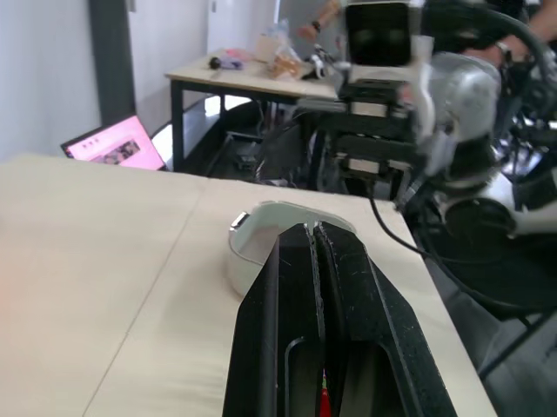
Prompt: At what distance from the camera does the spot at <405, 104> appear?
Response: 20.5 cm

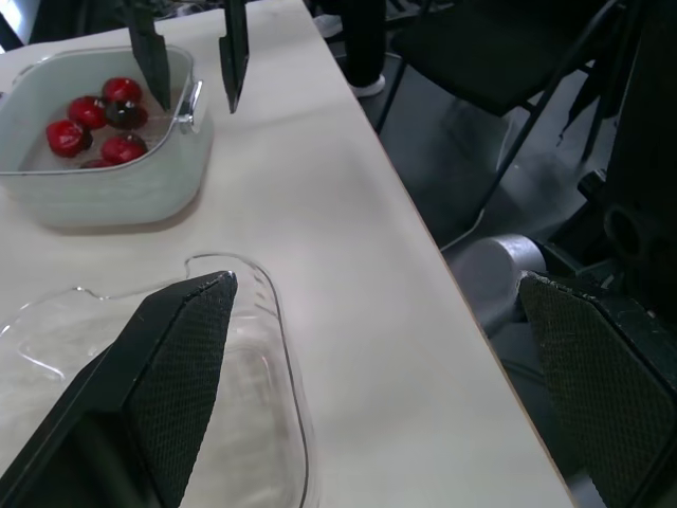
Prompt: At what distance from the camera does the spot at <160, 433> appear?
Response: 6.3 cm

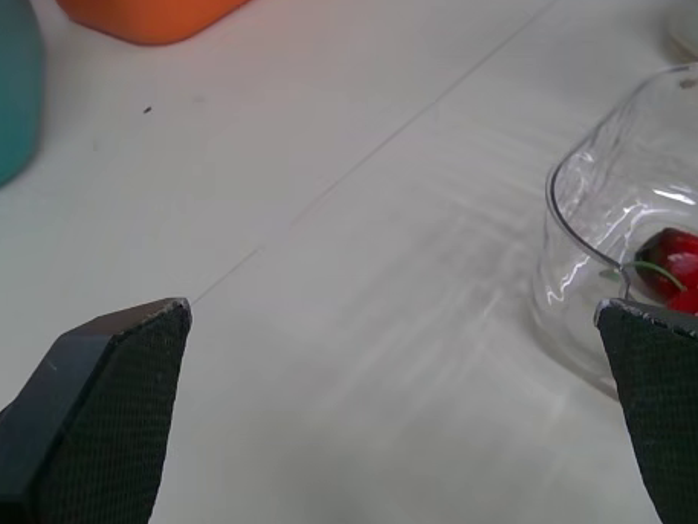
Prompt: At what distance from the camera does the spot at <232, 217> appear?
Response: 33.3 cm

